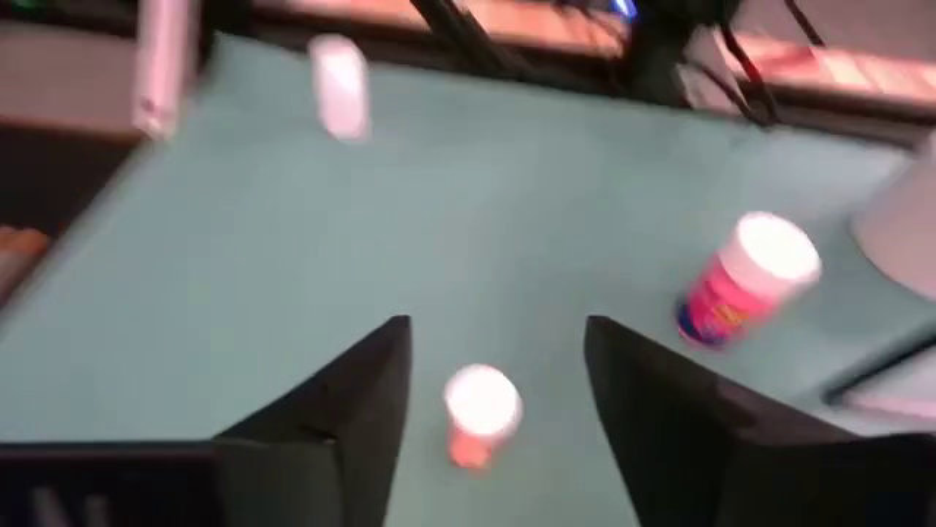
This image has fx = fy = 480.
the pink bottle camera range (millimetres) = 225
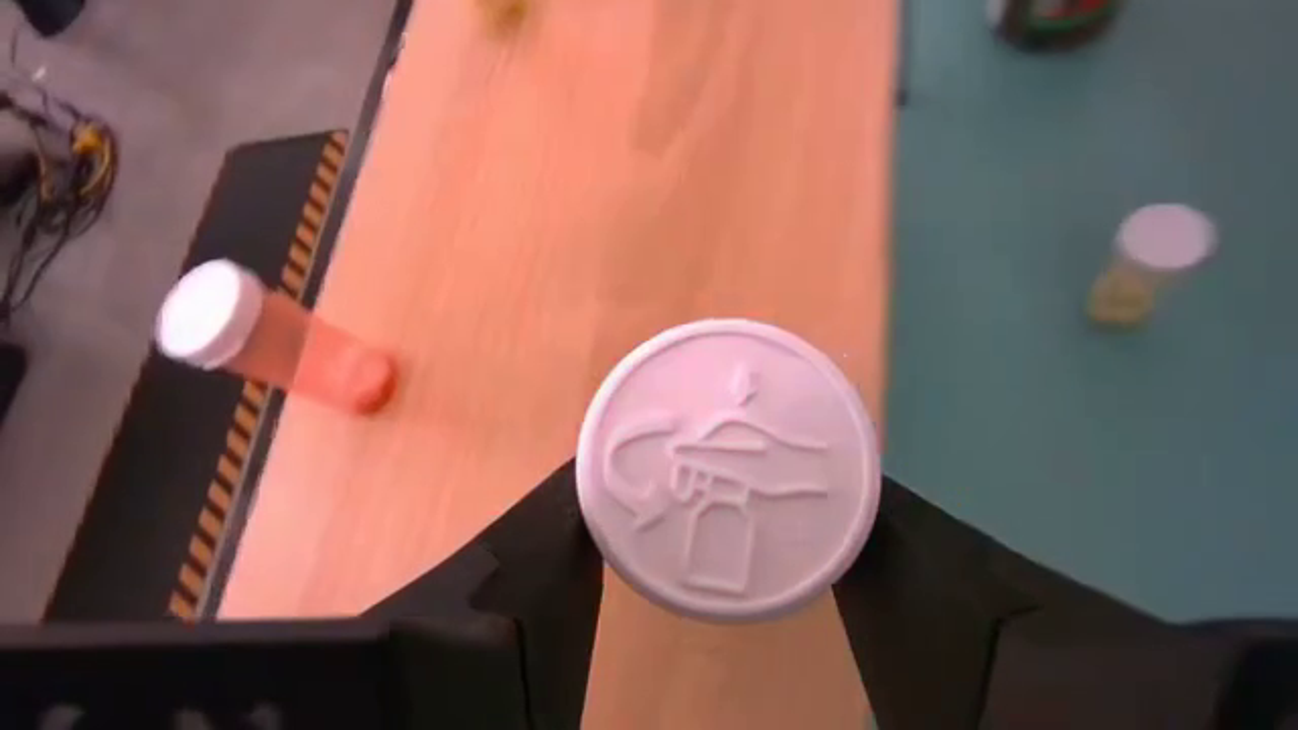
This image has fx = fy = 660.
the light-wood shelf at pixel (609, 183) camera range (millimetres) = 211
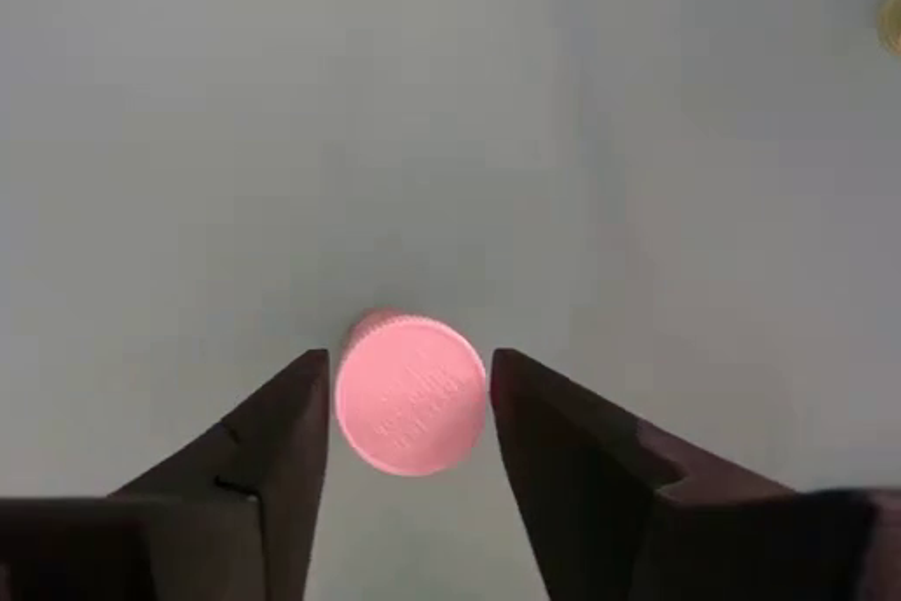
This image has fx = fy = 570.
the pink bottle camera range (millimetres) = 95
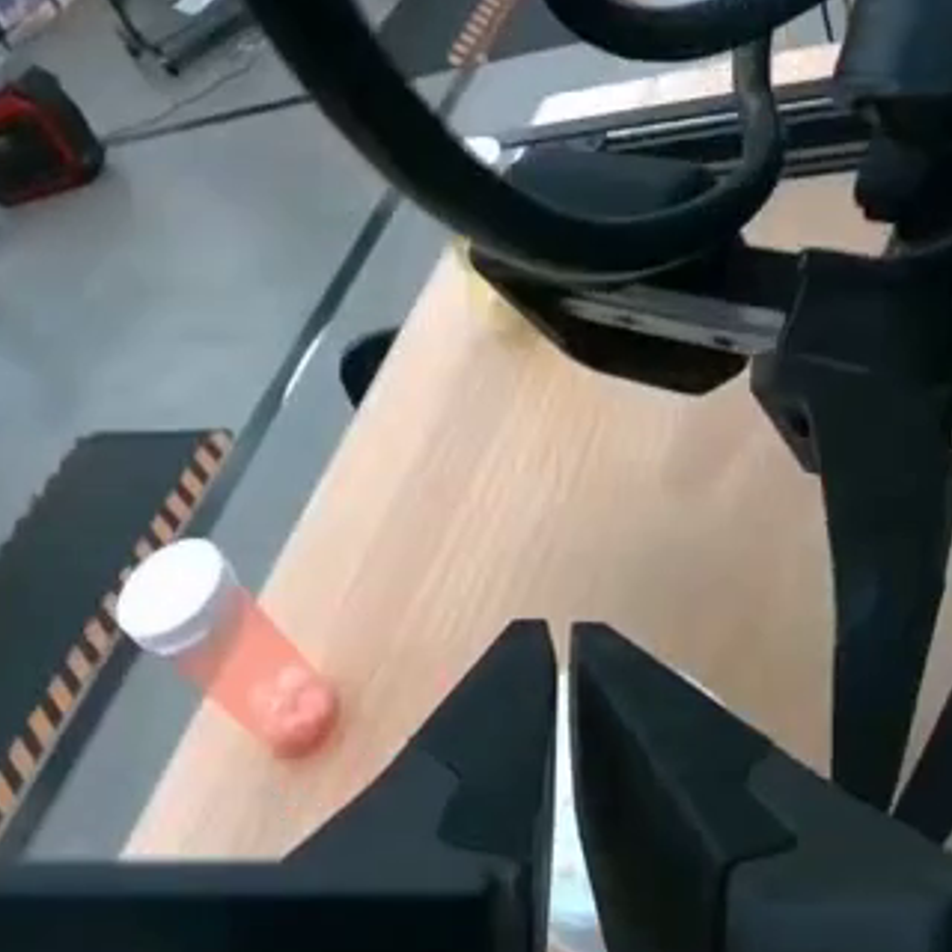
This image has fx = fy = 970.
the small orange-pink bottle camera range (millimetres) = 214
